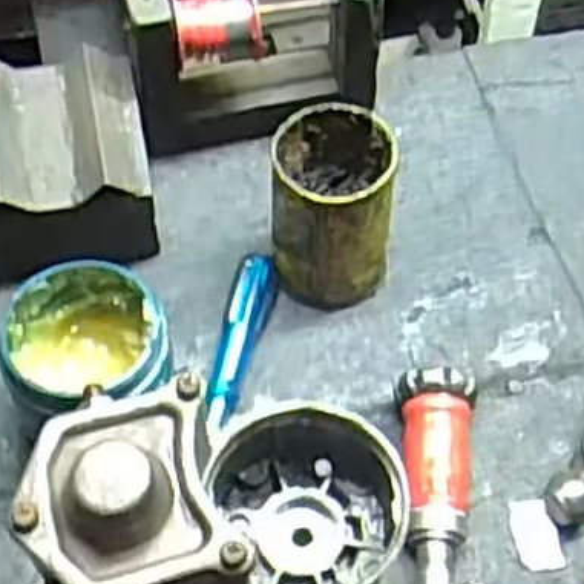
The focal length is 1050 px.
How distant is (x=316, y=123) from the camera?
65.7 cm

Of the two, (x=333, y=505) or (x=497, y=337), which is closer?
(x=333, y=505)

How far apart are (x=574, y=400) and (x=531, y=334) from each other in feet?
0.170

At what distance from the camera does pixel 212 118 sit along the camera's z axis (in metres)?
0.749

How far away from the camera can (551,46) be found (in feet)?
2.759

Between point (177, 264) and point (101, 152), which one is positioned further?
point (177, 264)

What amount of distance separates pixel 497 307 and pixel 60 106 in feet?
1.047

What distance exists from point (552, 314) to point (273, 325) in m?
0.186

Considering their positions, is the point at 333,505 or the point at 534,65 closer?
the point at 333,505

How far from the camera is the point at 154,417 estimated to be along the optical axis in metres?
0.358

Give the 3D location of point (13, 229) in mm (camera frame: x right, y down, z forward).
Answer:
(-186, -42, 704)

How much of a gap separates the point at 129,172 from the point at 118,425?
330 millimetres

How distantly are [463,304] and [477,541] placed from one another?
0.165 meters

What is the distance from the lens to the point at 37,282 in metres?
0.591

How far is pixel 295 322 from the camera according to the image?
69.3 centimetres

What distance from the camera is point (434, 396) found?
625 mm

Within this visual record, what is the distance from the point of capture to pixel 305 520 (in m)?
0.444

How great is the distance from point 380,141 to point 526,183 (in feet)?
0.555

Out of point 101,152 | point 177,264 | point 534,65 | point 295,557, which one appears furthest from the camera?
point 534,65

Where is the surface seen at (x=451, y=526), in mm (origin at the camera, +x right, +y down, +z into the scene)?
(90, 132, 594)

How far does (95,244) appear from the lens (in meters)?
0.707

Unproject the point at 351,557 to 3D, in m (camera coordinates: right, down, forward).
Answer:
(0.025, 0.109, 0.435)

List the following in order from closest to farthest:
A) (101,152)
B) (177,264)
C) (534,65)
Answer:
(101,152) < (177,264) < (534,65)
